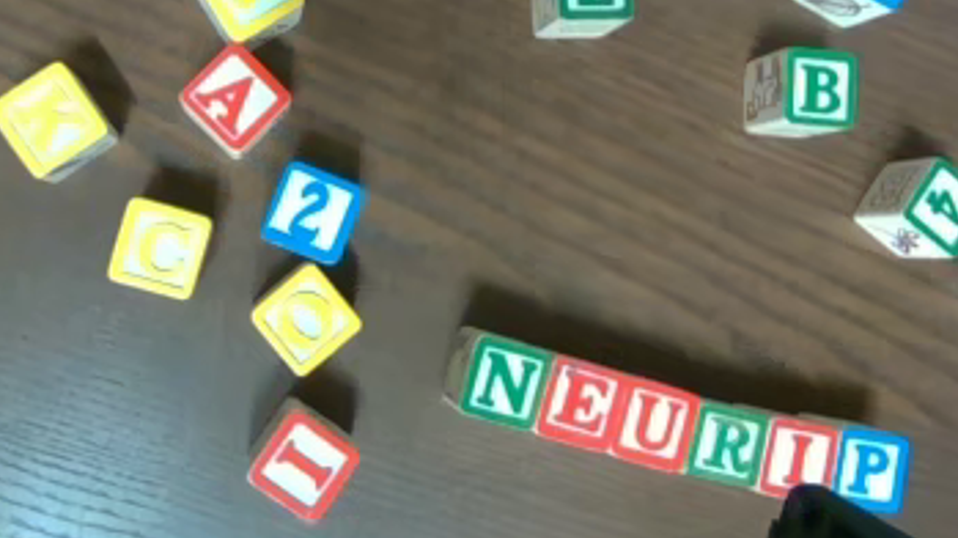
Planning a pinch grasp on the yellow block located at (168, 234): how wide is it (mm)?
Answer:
Roughly 29 mm.
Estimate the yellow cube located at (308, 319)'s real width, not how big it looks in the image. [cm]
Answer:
Roughly 3 cm.
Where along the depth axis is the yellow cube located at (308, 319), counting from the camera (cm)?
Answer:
Roughly 32 cm.
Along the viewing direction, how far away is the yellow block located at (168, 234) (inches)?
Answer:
Roughly 12 in.
